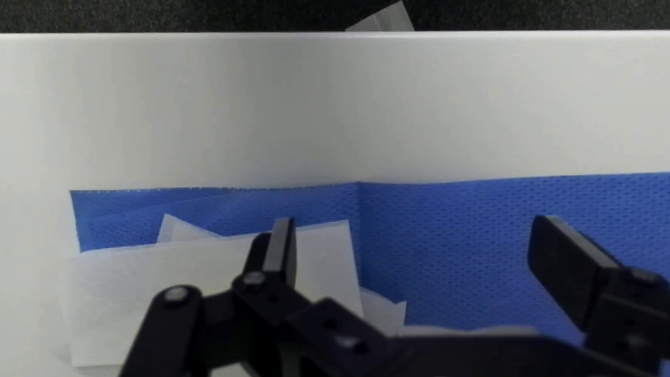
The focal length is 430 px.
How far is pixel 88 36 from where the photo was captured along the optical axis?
259 mm

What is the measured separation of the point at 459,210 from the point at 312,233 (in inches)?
3.38

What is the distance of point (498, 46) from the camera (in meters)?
0.23

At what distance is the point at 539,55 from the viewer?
22.8cm

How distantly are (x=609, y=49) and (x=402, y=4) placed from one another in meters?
0.94

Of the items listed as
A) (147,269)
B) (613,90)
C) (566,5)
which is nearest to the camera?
(613,90)

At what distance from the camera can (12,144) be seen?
28.2 centimetres

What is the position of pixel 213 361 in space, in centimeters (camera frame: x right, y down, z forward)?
(-3.2, 4.5, 11.3)

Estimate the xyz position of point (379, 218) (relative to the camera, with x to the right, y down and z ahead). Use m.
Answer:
(0.026, 0.018, 0.256)

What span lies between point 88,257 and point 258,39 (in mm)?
173

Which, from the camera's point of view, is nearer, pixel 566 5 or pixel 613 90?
pixel 613 90

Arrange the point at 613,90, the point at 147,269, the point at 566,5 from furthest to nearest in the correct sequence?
the point at 566,5
the point at 147,269
the point at 613,90

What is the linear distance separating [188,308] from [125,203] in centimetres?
20.1

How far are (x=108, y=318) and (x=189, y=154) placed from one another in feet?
0.38

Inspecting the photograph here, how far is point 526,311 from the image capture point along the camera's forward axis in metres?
0.26

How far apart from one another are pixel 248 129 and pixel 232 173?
0.03 metres

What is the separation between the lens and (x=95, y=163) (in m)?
0.28

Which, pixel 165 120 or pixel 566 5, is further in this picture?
pixel 566 5

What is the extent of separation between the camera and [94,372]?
1.023 feet

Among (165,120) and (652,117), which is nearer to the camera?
(652,117)

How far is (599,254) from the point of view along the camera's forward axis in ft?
0.42

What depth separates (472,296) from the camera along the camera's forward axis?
258 millimetres

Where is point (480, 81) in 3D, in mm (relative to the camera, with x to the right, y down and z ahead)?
(79, -58, 235)
